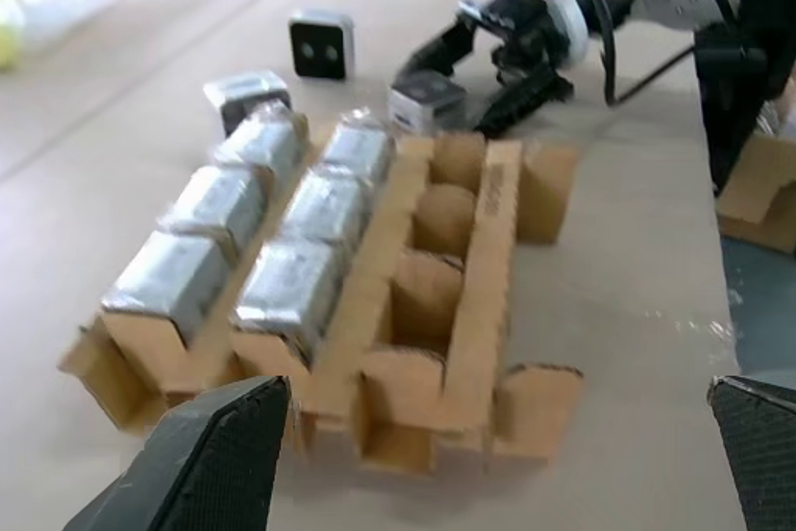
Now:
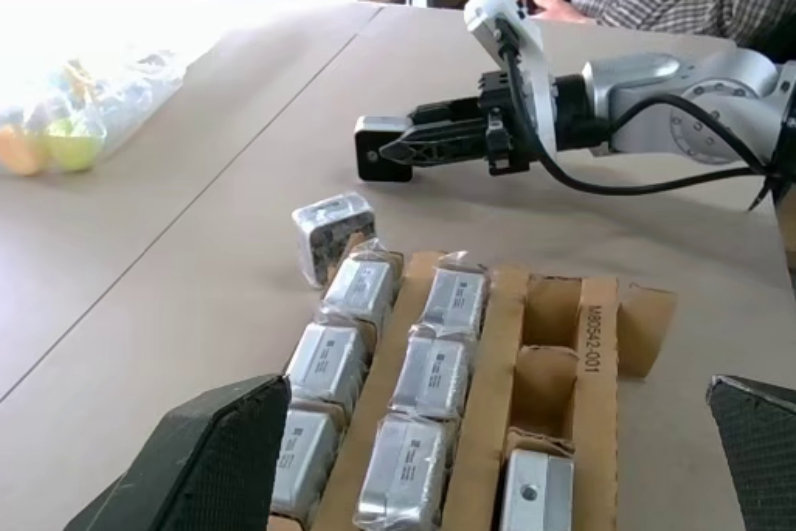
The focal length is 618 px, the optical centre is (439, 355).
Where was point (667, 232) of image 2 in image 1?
[593, 128]
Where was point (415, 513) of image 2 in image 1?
[295, 315]
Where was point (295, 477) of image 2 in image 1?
[175, 288]
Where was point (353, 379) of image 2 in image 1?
[246, 217]
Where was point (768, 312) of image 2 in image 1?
[686, 193]
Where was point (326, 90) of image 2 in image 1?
[264, 12]
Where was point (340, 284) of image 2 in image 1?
[239, 138]
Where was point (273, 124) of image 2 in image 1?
[207, 38]
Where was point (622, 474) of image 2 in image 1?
[526, 320]
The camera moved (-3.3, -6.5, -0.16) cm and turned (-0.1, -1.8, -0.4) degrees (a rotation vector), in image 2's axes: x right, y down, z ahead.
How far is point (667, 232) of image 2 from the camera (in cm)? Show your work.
Match in image 1: (593, 128)
Lens distortion: small
Without the rotation = (593, 128) rotated by (0.1, 1.8, 0.4) degrees = (616, 126)
Shift in y = 126 − 232 = -106 px
Pixels from centre = 126 − 355 = -229 px
Depth = (focal length × move down − pixels from centre × move ahead) / shift = (618 × (-6.5) − (-229) × (-0.16)) / (-106) = (-4017 − 36.64) / (-106) = -4053.64 / (-106) = 38.2 cm
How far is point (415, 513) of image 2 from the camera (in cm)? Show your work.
Match in image 1: (295, 315)
Lens distortion: small
Without the rotation = (295, 315) rotated by (0.1, 1.8, 0.4) degrees = (316, 313)
Shift in y = 313 − 513 = -200 px
Pixels from centre = 313 − 355 = -42 px
Depth = (focal length × move down − pixels from centre × move ahead) / shift = (618 × (-6.5) − (-42) × (-0.16)) / (-200) = (-4017 − 6.72) / (-200) = -4023.72 / (-200) = 20.1 cm
